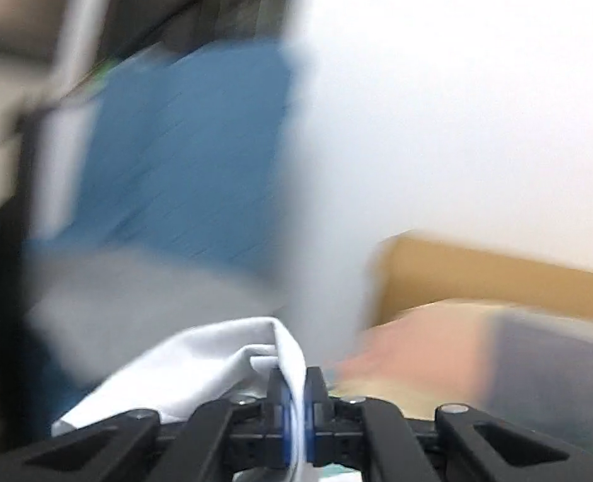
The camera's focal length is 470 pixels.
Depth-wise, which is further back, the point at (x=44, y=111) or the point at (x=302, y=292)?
the point at (x=302, y=292)
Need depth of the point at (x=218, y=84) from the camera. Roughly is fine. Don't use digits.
thirty-eight inches
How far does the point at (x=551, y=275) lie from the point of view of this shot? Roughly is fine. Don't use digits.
twenty-nine inches
